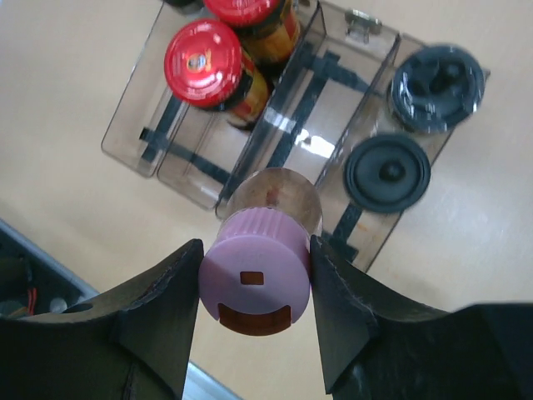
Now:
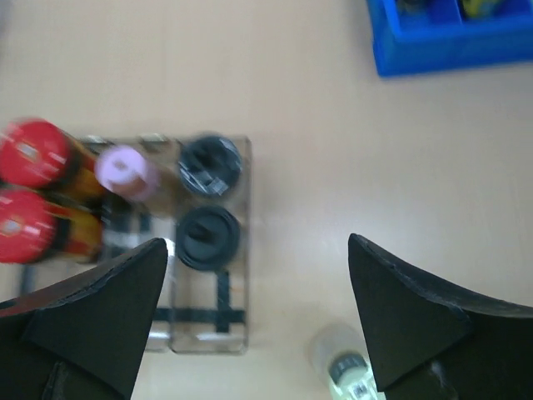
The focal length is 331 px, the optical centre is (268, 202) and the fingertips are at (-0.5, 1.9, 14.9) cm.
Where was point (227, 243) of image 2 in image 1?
[407, 194]
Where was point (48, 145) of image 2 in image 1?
out of view
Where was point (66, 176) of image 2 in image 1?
[260, 25]
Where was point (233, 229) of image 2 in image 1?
[423, 182]
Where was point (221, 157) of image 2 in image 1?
[460, 89]
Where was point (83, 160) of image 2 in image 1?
[286, 14]
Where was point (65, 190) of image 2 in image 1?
[252, 42]
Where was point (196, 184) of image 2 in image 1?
[407, 105]
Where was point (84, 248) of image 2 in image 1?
[246, 113]
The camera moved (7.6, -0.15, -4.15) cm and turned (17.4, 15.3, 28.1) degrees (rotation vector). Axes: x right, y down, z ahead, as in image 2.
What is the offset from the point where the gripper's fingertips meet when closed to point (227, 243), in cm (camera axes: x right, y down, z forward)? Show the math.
Same point in image 1: (407, 194)
Lens distortion: small
With the camera's turn undone = (407, 194) rotated by (-17.4, -15.3, -28.1) degrees = (320, 249)
Disparity in x = 320 − 227 = 93 px
Pixels from centre = 320 − 268 = 52 px
Depth = (focal length × move right − pixels from centre × move ahead) / disparity = (331 × 7.6 − 52 × (-4.15)) / 93 = (2515.6 − (-215.8)) / 93 = 2731.4 / 93 = 29.4 cm
Right of the camera = (x − centre x) × depth / focal length = (227 − 268) × 29.4 / 331 = -3.6 cm
Down from the camera = (y − centre y) × depth / focal length = (243 − 202) × 29.4 / 331 = 3.6 cm
From the fingertips = (right, down, depth) − fingertips = (-3.6, 3.6, 29.4) − (-0.5, 1.9, 14.9) = (-3.1, 1.7, 14.5) cm
Between the fingers? no
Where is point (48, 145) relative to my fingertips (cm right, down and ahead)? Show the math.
Same point in image 1: out of view, so can't triangulate
Estimated depth ≈ 29.3 cm
Right of the camera ≈ -19.7 cm
Down from the camera ≈ -5.1 cm
From the fingertips = (right, down, depth) − fingertips = (-19.7, -5.1, 29.3) − (-0.5, 1.9, 14.9) = (-19.2, -7.0, 14.4) cm
Between the fingers? no
